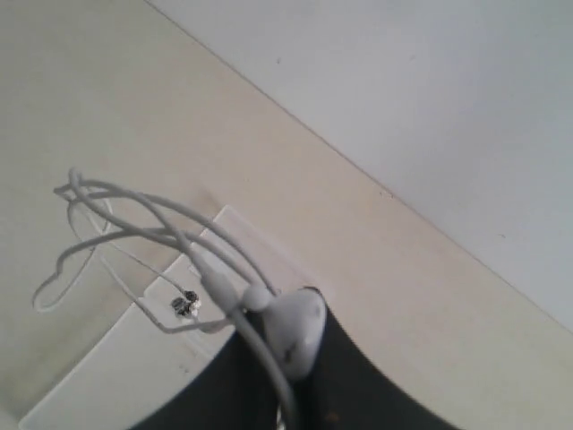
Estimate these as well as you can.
How far is the point at x=209, y=235 from where the picture was taken in cm? Reply in plain English.
=> From the lens, the point at x=209, y=235 is about 34.6cm away.
Is the point at x=311, y=51 in excess of 10cm from the lens?
=> yes
How far from the camera would you say the point at x=151, y=146 is in cm? Reply in plain English.
=> The distance between the lens and the point at x=151, y=146 is 36.9cm.
